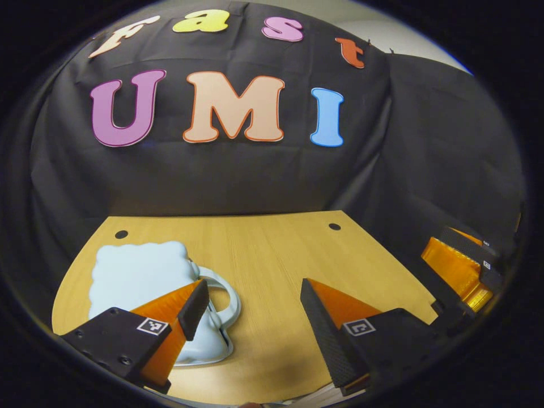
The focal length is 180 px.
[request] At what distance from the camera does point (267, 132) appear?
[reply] 55.1 centimeters
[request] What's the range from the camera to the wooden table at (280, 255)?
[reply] 50.1 centimeters
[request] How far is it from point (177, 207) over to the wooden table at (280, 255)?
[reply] 41.1 centimeters
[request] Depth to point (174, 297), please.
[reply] 9.8 centimeters
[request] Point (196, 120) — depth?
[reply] 46.8 centimeters
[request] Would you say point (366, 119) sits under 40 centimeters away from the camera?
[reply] no
